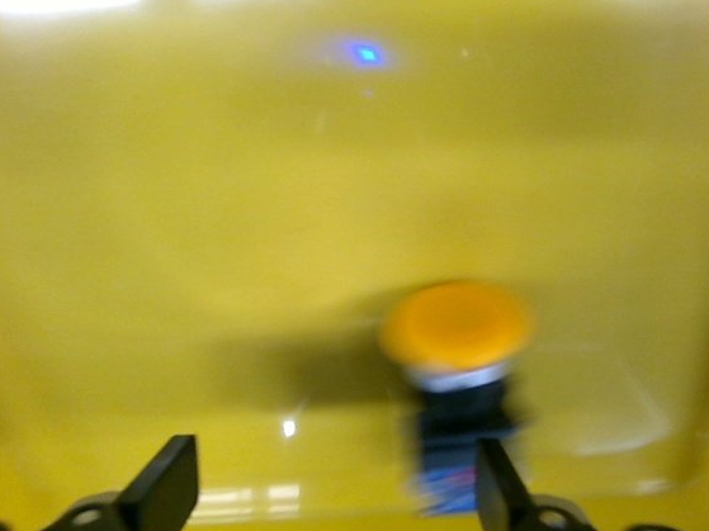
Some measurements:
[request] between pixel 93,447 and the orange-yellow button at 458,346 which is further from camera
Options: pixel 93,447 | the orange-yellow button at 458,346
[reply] pixel 93,447
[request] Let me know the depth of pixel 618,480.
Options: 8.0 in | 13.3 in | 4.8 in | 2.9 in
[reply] 8.0 in
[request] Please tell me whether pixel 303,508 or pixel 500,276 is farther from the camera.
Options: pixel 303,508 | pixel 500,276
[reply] pixel 303,508
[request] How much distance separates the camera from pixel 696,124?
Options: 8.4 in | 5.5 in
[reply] 5.5 in
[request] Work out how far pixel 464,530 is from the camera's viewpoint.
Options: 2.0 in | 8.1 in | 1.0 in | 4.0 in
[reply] 8.1 in
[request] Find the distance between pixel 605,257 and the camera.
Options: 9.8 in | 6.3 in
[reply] 6.3 in
